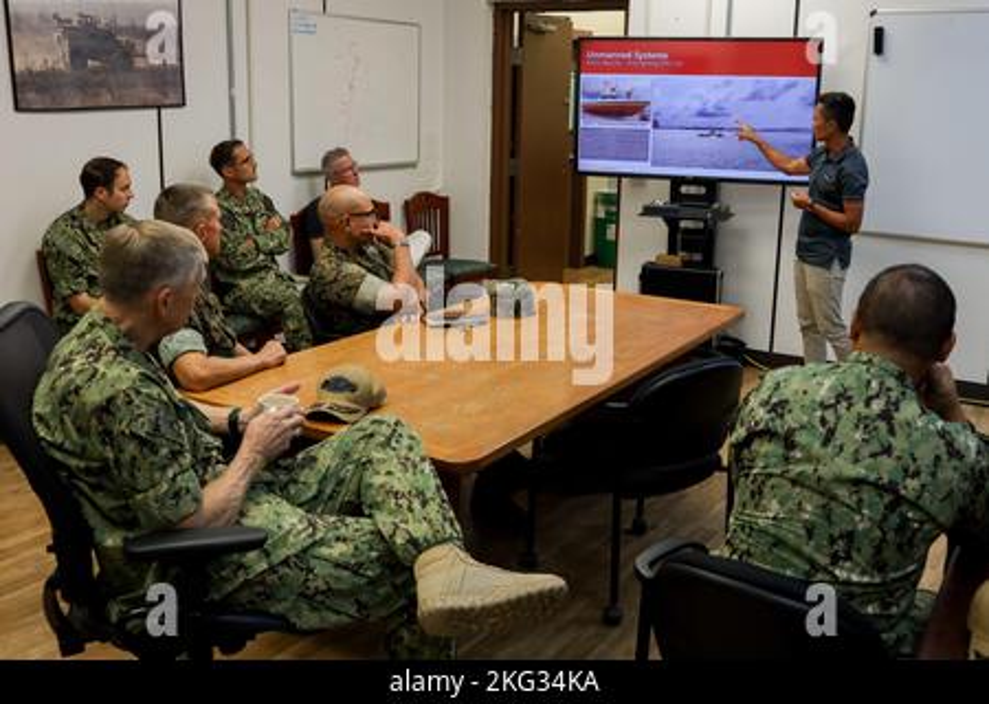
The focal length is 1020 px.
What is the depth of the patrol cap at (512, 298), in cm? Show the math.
Edges: (488, 293), (536, 293)
Actual size ≈ 17.6 cm
Apparent size = 536 - 488 = 48 px
Depth = focal length × actual size / apparent size = 1020 × 17.6 / 48 = 374.0 cm
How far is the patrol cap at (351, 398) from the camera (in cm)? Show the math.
Edges: (314, 396), (386, 396)
Actual size ≈ 17.8 cm
Apparent size = 386 - 314 = 72 px
Depth = focal length × actual size / apparent size = 1020 × 17.8 / 72 = 252.2 cm
